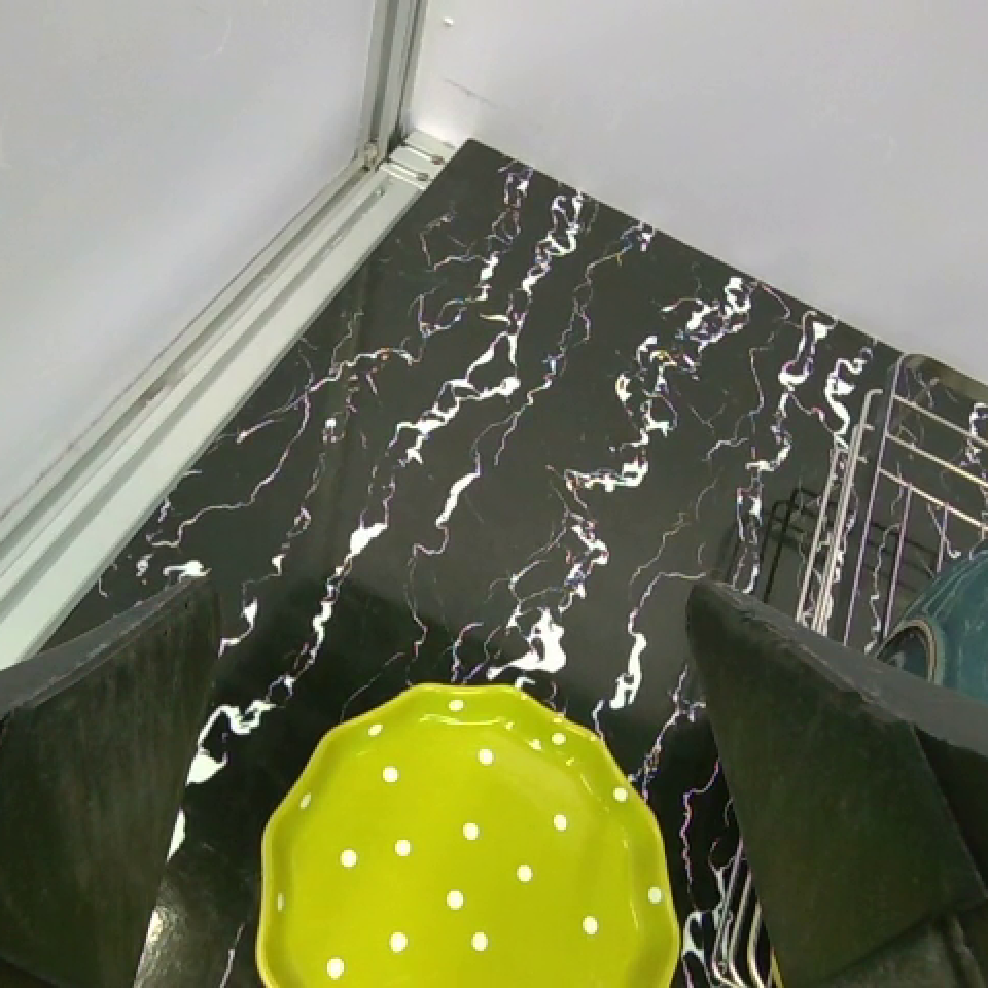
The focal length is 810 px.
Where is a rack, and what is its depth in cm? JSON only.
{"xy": [923, 484], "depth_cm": 61.2}
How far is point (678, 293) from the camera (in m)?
0.663
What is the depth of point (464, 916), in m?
0.361
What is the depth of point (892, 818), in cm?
8.1
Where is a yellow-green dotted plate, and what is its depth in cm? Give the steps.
Position in the image: (460, 838)
Edges: (266, 836), (659, 836)
Size in the image = 659 - 266 = 393 px
Actual size ≈ 18.9 cm
Distance = focal length × actual size / size in the image = 810 × 18.9 / 393 = 39.0 cm
